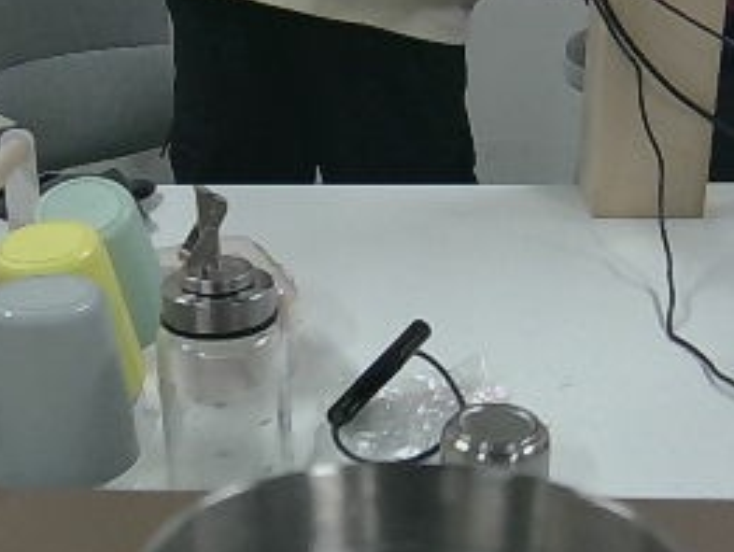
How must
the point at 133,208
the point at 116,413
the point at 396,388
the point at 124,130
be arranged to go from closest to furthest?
1. the point at 116,413
2. the point at 133,208
3. the point at 396,388
4. the point at 124,130

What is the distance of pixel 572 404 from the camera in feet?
2.662

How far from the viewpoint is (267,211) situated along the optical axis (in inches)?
44.65

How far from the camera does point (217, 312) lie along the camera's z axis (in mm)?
553

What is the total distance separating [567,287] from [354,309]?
6.42 inches

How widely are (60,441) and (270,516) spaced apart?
0.328m

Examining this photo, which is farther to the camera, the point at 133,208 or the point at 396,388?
the point at 396,388

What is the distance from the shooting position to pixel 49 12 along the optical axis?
6.730 feet

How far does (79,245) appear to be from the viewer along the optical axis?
0.609 meters

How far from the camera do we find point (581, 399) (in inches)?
32.26

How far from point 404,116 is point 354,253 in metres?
0.458

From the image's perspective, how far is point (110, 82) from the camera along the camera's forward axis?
209.8 cm

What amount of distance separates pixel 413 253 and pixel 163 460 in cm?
47.2

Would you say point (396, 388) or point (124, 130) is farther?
point (124, 130)

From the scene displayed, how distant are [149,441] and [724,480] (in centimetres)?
32.4

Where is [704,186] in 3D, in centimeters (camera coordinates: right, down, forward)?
(27.8, -7.4, 109.6)

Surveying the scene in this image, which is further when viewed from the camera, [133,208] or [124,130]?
[124,130]

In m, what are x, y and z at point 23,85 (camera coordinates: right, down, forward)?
(-0.538, -0.299, 2.023)

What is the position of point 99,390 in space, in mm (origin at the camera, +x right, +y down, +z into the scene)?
(-116, 50, 561)

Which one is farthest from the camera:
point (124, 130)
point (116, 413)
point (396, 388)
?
point (124, 130)

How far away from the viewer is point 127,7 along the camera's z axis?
2.147 metres

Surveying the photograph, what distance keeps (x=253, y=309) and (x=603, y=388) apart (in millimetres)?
346

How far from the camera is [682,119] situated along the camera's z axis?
42.24 inches
